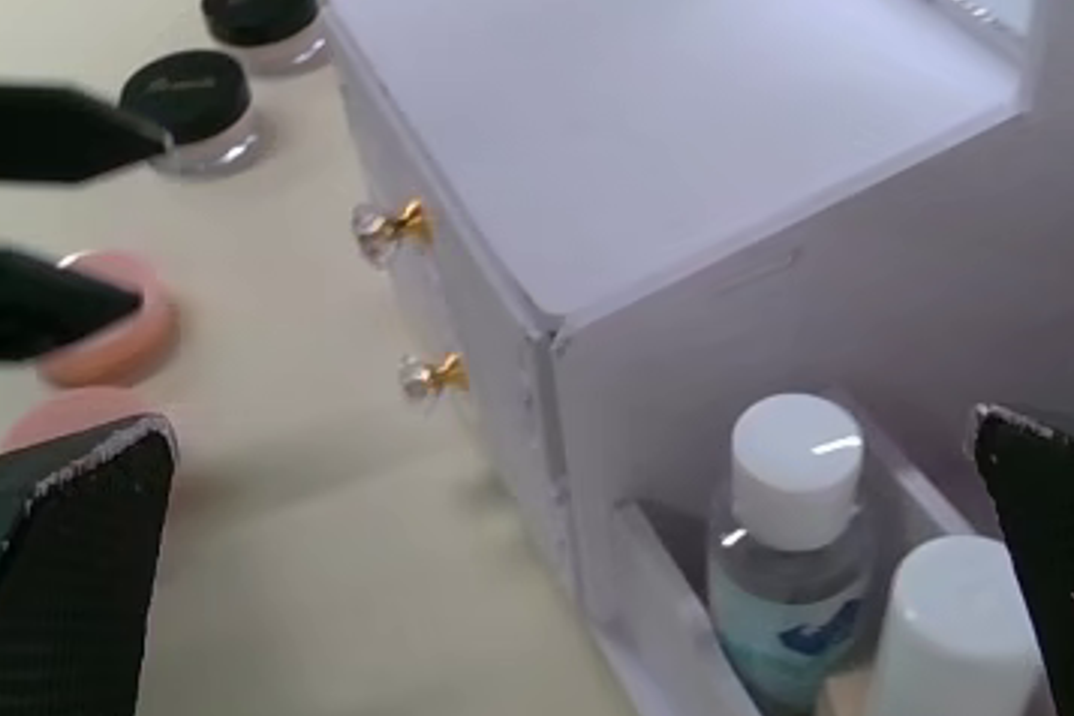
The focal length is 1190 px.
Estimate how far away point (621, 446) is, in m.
0.260
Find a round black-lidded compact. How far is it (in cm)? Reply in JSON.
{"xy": [191, 94], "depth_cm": 48.3}
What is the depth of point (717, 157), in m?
0.258
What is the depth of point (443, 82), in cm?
29.5
